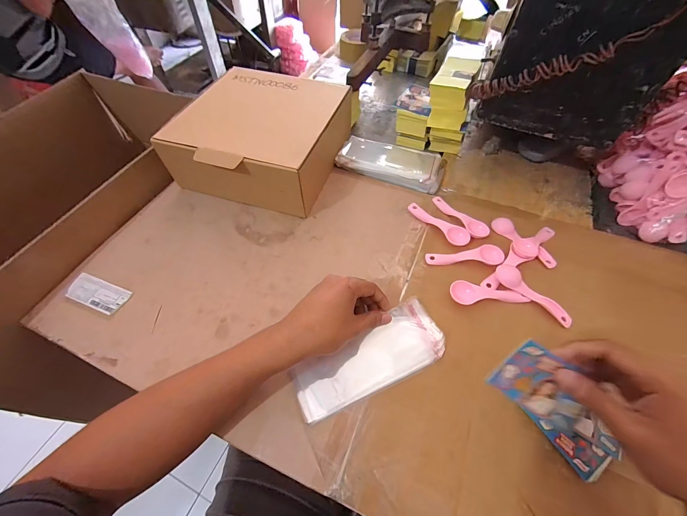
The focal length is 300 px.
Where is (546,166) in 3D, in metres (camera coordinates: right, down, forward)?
(0.404, -0.181, 0.591)

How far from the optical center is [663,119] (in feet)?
1.445

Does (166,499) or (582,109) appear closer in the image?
(582,109)

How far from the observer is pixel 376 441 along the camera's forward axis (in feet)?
1.081

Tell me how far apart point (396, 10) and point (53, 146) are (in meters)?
0.849

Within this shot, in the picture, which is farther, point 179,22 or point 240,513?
point 179,22

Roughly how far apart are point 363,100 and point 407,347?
0.624 meters

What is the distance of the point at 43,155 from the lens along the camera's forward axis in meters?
0.706

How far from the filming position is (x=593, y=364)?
281mm

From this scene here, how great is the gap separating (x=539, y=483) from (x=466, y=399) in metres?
0.099

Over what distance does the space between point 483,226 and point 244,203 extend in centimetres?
40.3

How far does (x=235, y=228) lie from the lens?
492mm

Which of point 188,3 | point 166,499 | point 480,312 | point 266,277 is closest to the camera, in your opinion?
point 480,312

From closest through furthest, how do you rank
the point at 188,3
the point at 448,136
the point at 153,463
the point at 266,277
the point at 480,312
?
the point at 153,463 < the point at 480,312 < the point at 266,277 < the point at 448,136 < the point at 188,3

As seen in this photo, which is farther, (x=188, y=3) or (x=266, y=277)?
(x=188, y=3)

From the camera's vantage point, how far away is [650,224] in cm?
46.4

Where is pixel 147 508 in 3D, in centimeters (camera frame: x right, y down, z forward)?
(-68.3, 87.1, 103.5)

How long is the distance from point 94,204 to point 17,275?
134 mm

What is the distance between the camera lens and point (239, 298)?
42.2cm

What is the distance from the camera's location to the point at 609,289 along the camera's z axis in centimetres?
41.3

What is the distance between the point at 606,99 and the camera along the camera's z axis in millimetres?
409

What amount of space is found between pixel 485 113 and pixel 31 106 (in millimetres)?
886

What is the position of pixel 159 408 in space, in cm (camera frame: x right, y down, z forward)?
(-17.9, 14.6, 28.9)
